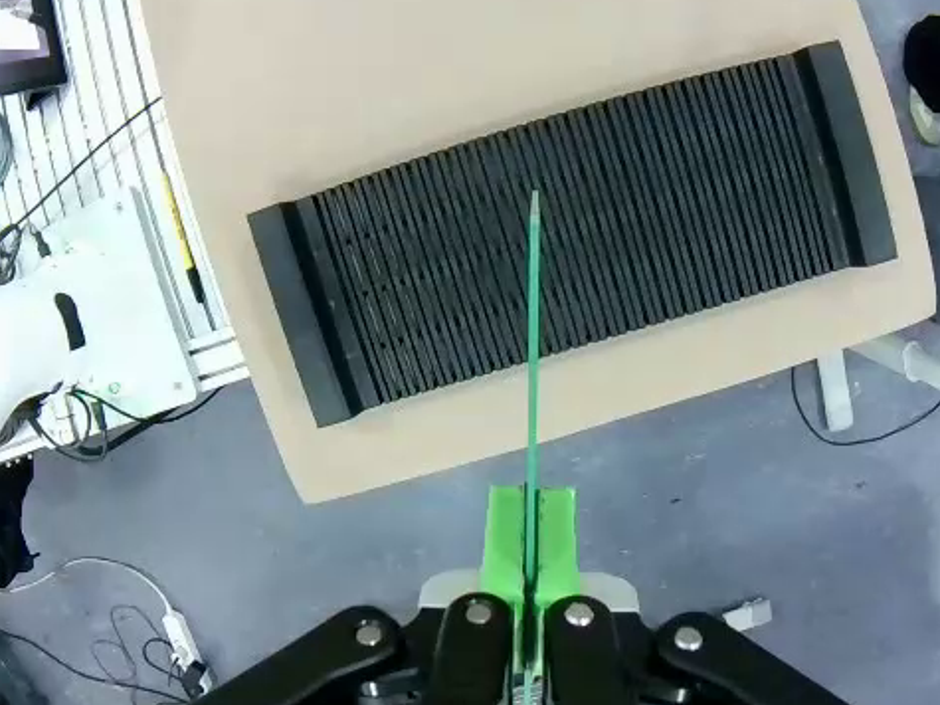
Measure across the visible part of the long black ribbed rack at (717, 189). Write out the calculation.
True span ≈ 17.6 cm
Opposite edges: (541, 119), (605, 337)
Apparent span = √((605 − 541)² + (337 − 119)²) = 227 px
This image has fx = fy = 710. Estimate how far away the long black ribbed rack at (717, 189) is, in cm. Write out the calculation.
Distance from the camera = focal length × true span ÷ apparent span = 710 × 17.6 ÷ 227 = 55.0 cm
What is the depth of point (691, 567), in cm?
158.2
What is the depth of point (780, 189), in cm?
52.3
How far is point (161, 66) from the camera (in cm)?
54.7
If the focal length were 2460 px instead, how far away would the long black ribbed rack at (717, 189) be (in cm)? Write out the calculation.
Distance from the camera = focal length × true span ÷ apparent span = 2460 × 17.6 ÷ 227 = 190.7 cm
